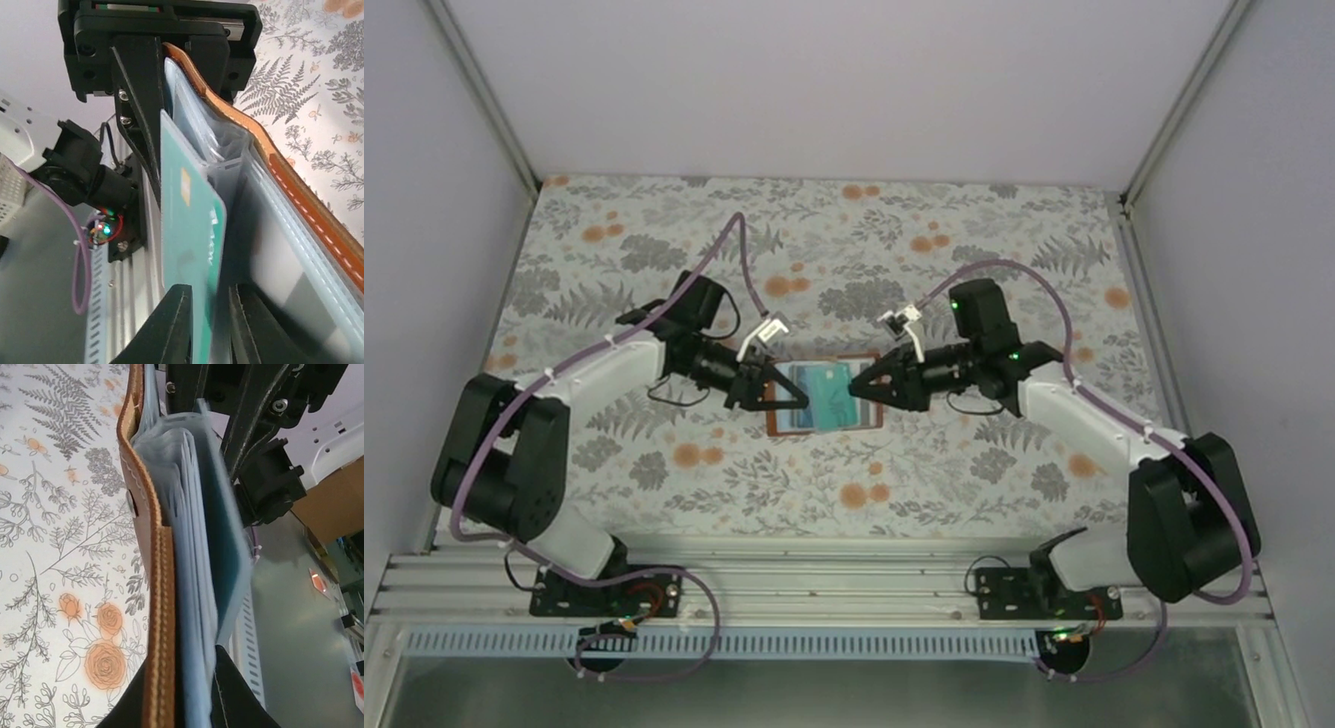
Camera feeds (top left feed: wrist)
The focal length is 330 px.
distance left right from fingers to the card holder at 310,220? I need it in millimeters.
Something like 21 mm to the right.
